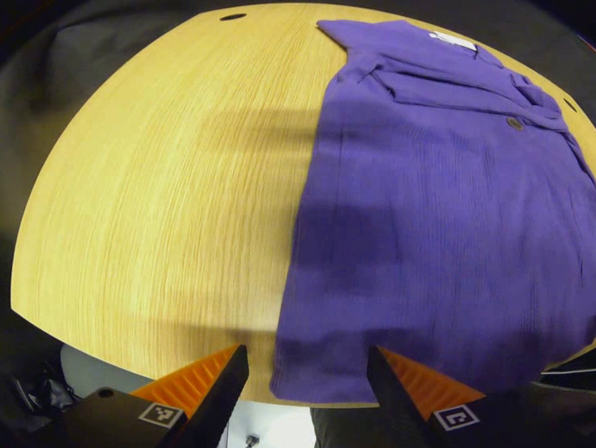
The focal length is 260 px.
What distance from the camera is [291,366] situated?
0.441 feet

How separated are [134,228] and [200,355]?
11.9 cm

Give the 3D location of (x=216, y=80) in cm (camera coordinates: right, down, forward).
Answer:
(-8.7, -17.6, 22.3)

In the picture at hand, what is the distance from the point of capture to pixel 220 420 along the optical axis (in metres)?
0.077

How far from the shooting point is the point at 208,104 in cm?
20.8

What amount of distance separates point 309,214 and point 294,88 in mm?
149

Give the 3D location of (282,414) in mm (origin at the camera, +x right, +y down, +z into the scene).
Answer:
(-63, 717, 629)

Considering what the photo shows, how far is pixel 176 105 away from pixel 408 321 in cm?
28.9

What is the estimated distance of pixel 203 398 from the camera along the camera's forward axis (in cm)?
7.6

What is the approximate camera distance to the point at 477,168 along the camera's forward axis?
16.7 cm

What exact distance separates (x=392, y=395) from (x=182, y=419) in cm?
8.9

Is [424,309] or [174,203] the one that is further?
[174,203]

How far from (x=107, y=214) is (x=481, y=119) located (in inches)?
14.04

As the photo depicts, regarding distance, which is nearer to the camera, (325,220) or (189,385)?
(189,385)

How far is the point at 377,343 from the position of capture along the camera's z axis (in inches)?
5.27

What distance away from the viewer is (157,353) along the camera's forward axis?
14.2cm

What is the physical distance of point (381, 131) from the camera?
0.600 feet

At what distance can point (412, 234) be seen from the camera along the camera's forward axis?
153mm

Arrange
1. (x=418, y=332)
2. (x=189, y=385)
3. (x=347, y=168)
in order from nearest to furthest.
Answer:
(x=189, y=385)
(x=418, y=332)
(x=347, y=168)

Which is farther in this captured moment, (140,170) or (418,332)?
(140,170)

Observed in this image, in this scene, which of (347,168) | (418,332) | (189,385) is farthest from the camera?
(347,168)

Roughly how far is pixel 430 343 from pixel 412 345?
0.041ft

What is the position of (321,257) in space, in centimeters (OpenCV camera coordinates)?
(1.5, 2.3, 15.4)
